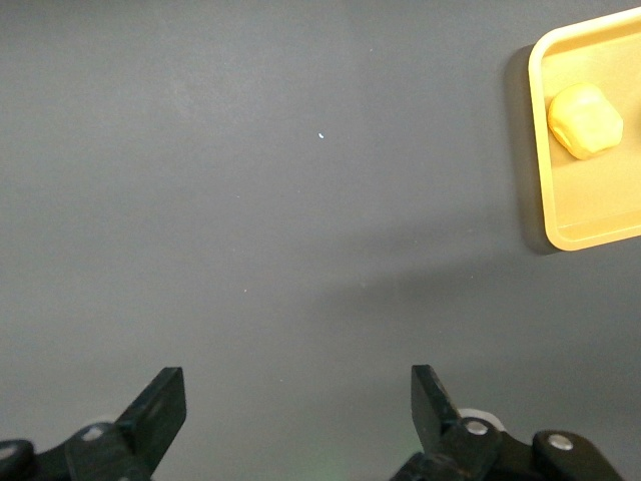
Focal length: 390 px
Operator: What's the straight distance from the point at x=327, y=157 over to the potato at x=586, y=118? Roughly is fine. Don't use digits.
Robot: twelve inches
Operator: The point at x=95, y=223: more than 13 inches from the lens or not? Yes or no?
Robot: yes
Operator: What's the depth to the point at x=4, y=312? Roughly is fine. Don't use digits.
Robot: twenty-one inches
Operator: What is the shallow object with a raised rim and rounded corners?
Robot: It is a yellow tray.
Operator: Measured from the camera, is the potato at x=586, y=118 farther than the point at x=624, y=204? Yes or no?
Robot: no
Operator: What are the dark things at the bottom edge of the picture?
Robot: Black gripper fingers
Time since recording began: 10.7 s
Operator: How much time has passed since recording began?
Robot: 10.7 seconds have passed since recording began.
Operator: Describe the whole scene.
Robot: A plain grey surface fills most of the view, with a yellow tray partly in frame at the upper right holding a lumpy yellow object. Two black gripper fingers with metal screws reach in from the bottom edge.
